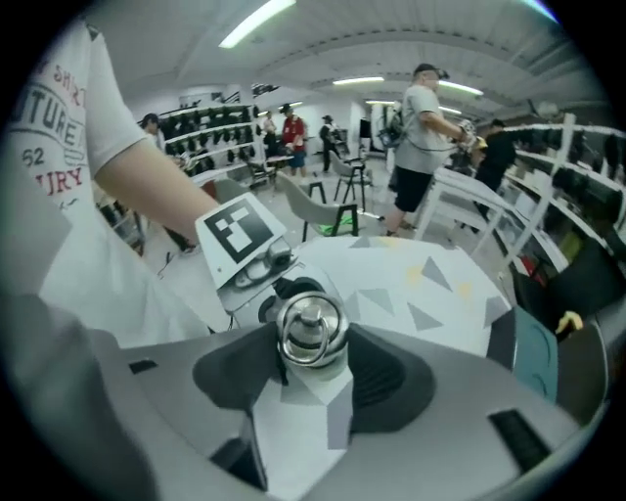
For this image, determine the depth of the surface at (265, 198). I need it in centimeters.
257.6
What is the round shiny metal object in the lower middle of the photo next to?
It is next to the dark pads of the gripper, which are on either side of it.
Find which of the spot at (311, 331) and the surface at (192, 250) lies farther from the camera.
surface at (192, 250)
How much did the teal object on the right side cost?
The photo doesn't show its price, so I can't tell.
Would you say the surface at (332, 303) or the surface at (417, 236) is farther from the camera?
surface at (417, 236)
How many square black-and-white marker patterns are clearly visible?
There is one clearly visible black-and-white marker pattern.
